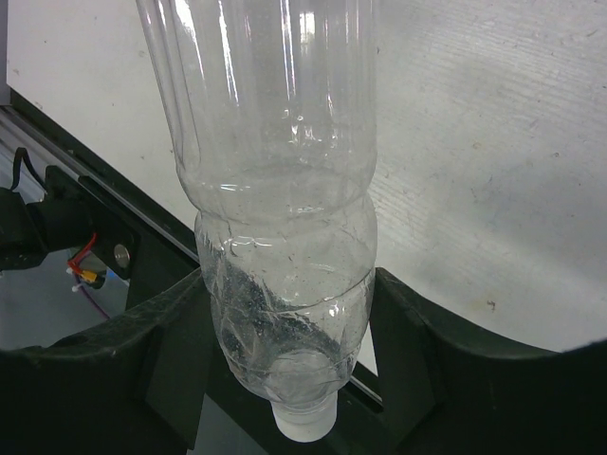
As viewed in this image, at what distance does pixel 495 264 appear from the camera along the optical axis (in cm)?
24.0

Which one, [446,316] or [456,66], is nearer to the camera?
[446,316]

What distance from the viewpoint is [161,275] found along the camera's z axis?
0.429m

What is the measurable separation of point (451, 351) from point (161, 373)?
6.3 centimetres

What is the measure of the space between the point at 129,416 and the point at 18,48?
2.085ft

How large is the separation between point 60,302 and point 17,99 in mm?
312

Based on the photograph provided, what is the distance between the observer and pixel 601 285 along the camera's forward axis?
212mm

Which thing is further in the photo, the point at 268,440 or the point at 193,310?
the point at 268,440

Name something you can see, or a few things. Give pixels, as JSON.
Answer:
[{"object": "bottle", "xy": [280, 190]}]

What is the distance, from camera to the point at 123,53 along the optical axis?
394 millimetres

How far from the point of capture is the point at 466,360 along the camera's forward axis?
0.208ft

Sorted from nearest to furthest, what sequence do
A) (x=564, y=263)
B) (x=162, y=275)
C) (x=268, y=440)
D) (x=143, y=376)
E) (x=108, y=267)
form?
1. (x=143, y=376)
2. (x=564, y=263)
3. (x=268, y=440)
4. (x=162, y=275)
5. (x=108, y=267)

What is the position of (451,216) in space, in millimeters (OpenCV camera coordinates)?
(101, -6, 249)

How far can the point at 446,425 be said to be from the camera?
7.3 cm

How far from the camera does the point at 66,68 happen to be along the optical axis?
0.458 m

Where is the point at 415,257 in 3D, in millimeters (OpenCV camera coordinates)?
(82, 22, 267)

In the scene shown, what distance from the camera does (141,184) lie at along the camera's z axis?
420mm

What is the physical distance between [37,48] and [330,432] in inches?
22.95
